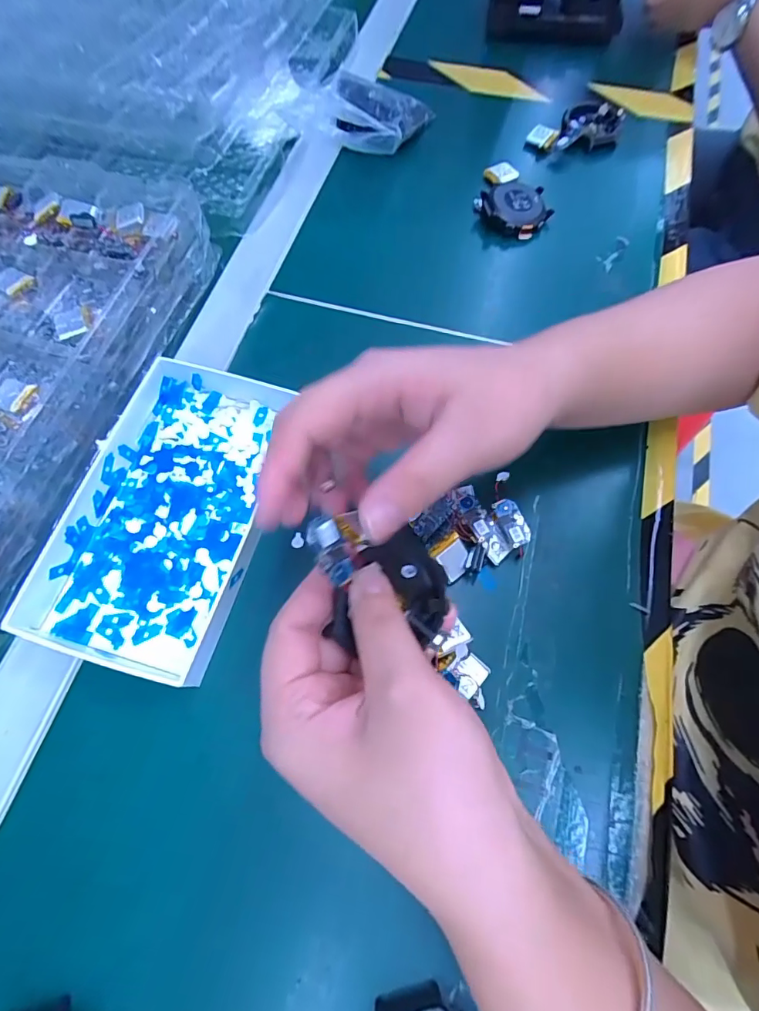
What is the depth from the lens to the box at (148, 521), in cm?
26.5
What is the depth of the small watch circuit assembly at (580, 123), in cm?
40.5
